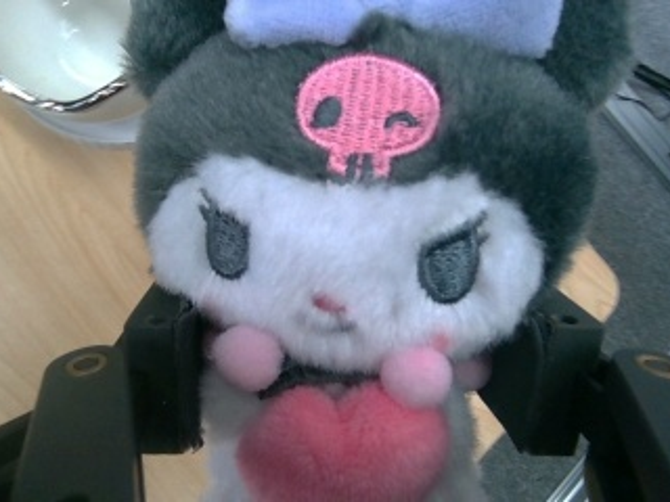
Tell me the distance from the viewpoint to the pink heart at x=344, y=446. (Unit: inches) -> Roughly 2.6 in.
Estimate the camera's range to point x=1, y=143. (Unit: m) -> Roughly 0.286 m.
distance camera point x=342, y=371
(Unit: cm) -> Roughly 7.4 cm.
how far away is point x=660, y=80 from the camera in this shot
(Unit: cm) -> Roughly 114.3 cm.
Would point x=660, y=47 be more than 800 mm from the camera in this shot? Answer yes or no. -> Yes.
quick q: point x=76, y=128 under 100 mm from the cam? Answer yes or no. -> No.
